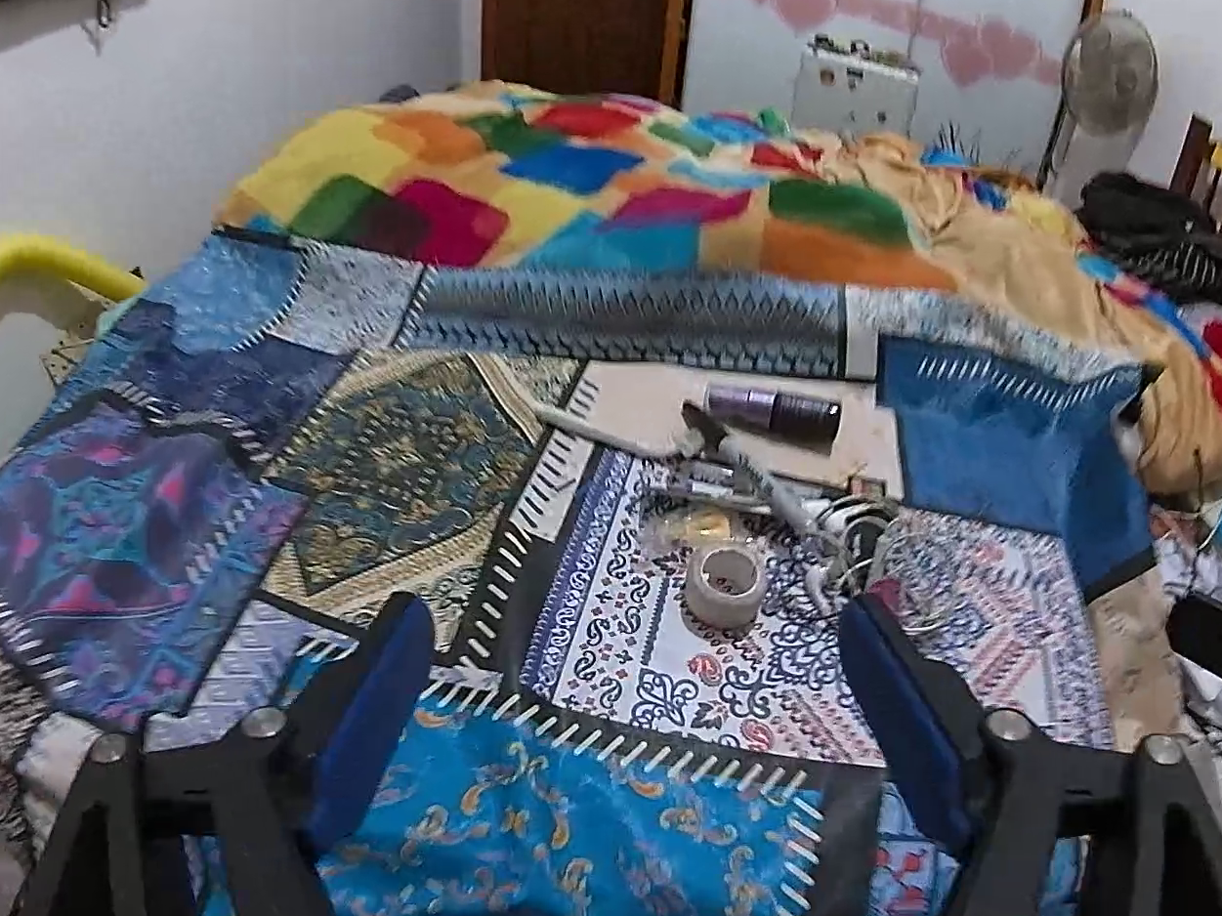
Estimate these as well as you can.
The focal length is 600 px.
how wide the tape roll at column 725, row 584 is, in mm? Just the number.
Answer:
38
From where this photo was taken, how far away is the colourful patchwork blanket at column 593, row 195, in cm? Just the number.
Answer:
60.2
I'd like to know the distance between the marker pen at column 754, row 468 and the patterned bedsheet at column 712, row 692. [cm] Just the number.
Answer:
12.7
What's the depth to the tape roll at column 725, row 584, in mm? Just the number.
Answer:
285
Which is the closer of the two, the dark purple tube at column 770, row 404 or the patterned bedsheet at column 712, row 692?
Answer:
patterned bedsheet
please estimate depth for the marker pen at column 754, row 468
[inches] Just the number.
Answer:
12.7
